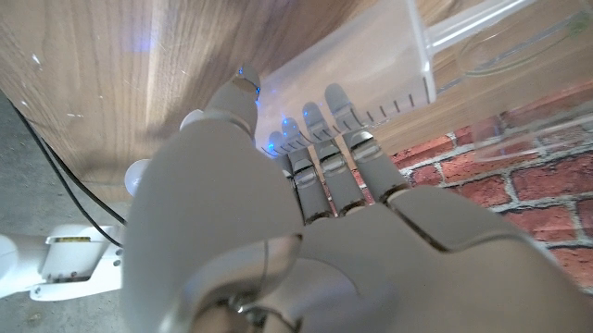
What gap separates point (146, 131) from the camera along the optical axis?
0.922 feet

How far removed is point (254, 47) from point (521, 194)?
555mm

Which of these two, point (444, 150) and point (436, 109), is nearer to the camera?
point (436, 109)

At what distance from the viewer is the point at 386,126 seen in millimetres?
409

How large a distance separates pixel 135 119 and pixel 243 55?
163mm

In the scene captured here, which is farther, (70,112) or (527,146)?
(527,146)

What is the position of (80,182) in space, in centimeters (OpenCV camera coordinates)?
(-42.0, 1.9, 40.9)

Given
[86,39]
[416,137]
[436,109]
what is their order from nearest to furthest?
1. [86,39]
2. [436,109]
3. [416,137]

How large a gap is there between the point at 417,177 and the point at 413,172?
16mm

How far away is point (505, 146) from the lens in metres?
0.442

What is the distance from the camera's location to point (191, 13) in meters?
0.147

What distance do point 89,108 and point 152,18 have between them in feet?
0.473

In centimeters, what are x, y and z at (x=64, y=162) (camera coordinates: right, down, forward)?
(-35.7, -1.4, 32.4)

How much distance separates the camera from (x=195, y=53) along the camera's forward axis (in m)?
0.177

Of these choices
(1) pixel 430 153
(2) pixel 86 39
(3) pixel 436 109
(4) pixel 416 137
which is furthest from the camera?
(1) pixel 430 153

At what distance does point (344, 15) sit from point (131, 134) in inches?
11.53

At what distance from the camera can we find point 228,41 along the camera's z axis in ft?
0.565

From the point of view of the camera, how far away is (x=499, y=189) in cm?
43.7

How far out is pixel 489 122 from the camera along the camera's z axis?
1.558 feet

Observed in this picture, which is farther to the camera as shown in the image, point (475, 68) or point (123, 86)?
point (475, 68)

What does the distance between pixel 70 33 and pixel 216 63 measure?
0.098 meters

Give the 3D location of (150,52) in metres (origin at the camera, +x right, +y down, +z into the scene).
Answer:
(-0.116, -0.091, 0.169)

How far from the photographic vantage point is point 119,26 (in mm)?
147
